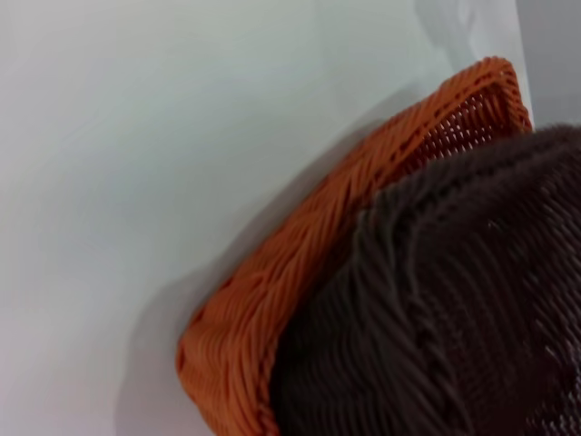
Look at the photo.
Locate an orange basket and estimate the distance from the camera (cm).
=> x=290, y=282, 21.6 cm
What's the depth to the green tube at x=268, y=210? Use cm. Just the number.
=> Not found.
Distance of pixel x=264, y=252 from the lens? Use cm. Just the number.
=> 27.5
